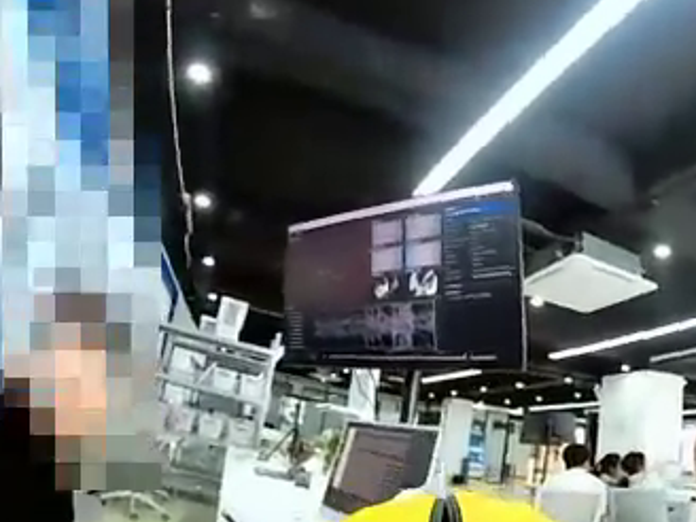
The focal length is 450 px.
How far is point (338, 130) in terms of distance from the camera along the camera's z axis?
9.633 feet

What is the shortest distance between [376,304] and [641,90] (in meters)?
2.08

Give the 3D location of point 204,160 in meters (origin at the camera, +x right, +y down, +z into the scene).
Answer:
(-1.214, -0.834, 3.531)

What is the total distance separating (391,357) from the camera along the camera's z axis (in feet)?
2.91

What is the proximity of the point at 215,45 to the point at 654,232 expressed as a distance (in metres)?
3.42

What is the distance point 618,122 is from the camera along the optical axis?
7.125ft

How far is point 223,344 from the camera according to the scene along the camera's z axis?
15.349 ft

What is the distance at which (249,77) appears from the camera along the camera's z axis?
266.0 centimetres

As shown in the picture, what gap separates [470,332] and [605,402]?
514.8 cm

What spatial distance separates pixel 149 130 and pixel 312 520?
3281mm

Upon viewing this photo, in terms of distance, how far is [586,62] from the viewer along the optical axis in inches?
75.61

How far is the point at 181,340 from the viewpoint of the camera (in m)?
4.82

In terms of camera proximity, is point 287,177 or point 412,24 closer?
point 412,24

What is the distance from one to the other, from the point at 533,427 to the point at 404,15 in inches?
163.39

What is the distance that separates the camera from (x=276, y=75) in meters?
2.61

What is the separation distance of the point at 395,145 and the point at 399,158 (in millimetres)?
121

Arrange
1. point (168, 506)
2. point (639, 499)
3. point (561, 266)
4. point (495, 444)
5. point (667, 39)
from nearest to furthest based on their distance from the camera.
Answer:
point (667, 39), point (639, 499), point (561, 266), point (168, 506), point (495, 444)

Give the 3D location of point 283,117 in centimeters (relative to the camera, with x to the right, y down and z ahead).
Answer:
(-47.1, -97.6, 294.8)

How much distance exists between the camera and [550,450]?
4.00 m

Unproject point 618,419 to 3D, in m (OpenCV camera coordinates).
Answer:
(3.273, 1.960, 4.515)

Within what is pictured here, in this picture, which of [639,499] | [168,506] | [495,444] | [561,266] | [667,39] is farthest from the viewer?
[495,444]

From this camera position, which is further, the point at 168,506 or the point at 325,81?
the point at 168,506

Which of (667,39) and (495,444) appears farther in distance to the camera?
(495,444)
